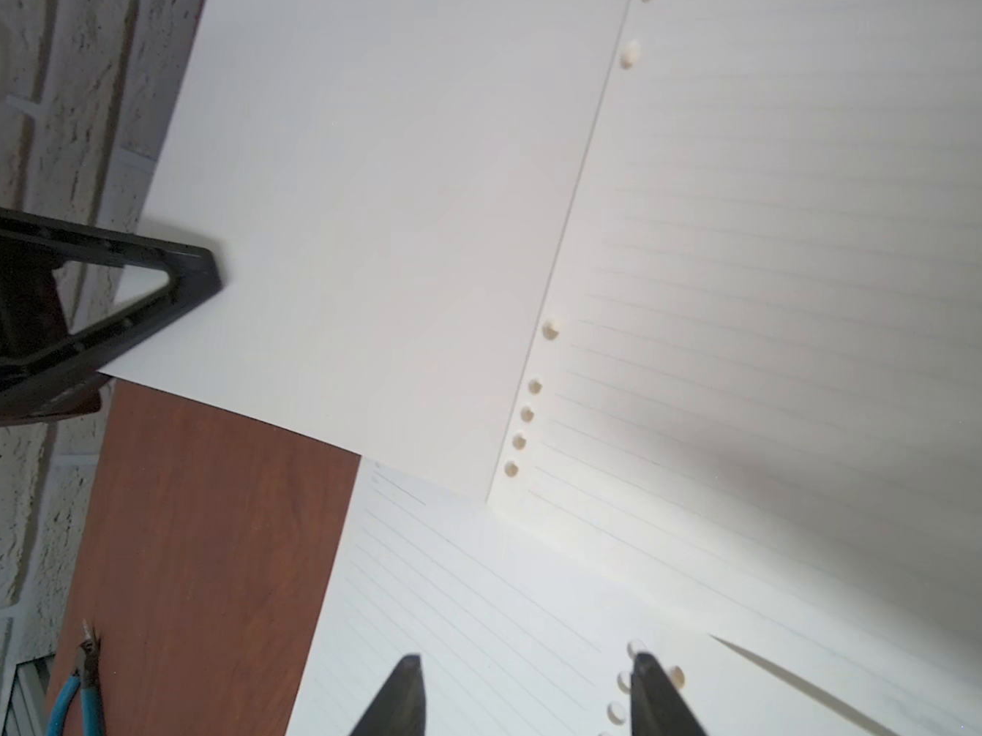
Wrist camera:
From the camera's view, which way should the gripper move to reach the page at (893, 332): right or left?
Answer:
right
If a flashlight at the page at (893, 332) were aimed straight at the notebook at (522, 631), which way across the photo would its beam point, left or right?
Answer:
left
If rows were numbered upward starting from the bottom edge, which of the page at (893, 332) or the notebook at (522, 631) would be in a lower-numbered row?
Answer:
the notebook
